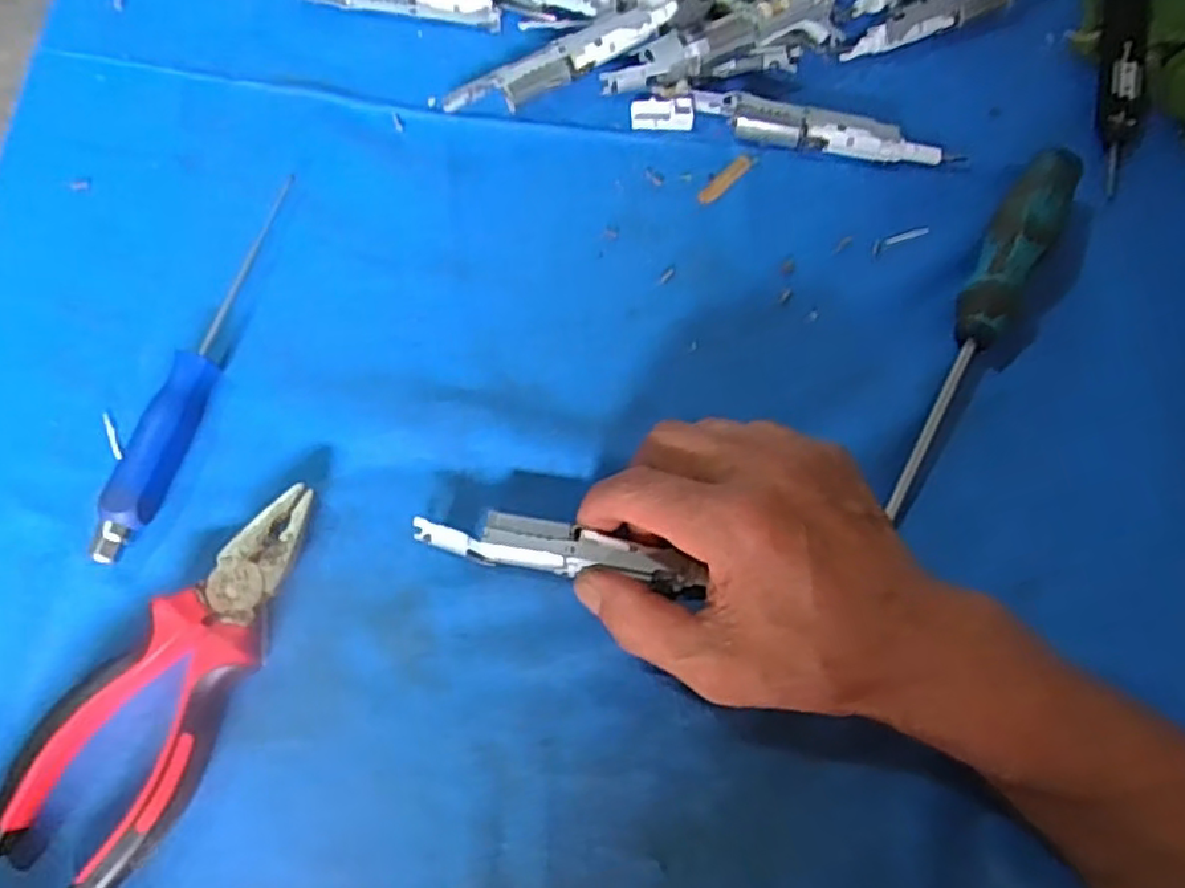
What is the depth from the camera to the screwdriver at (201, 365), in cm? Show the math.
Opposite edges: (289, 177), (104, 565)
Physical size parallel to the image plane ≈ 18.5 cm
Size in pixels = √((289 − 104)² + (565 − 177)²) = 430 px
Focal length ≈ 850 px
Distance from the camera = focal length × physical size / size in pixels = 850 × 18.5 / 430 = 36.6 cm
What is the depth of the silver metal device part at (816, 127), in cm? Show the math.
Opposite edges: (629, 110), (960, 157)
Physical size parallel to the image plane ≈ 16.9 cm
Size in pixels = √((960 − 629)² + (157 − 110)²) = 334 px
Distance from the camera = focal length × physical size / size in pixels = 850 × 16.9 / 334 = 43.0 cm
